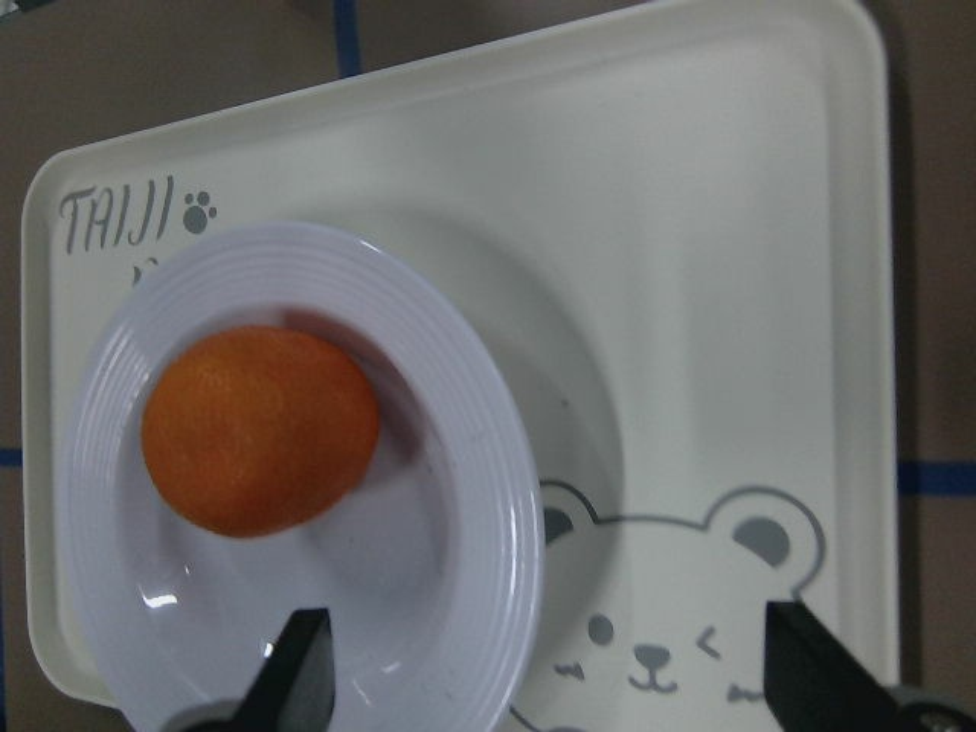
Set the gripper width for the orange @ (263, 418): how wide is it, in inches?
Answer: Best guess: 3.0 inches.
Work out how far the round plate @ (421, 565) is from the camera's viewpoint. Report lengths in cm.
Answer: 26.1 centimetres or so.
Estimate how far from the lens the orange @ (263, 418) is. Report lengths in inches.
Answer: Around 8.6 inches.
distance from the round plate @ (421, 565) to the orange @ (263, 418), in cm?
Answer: Close to 8.5 centimetres.
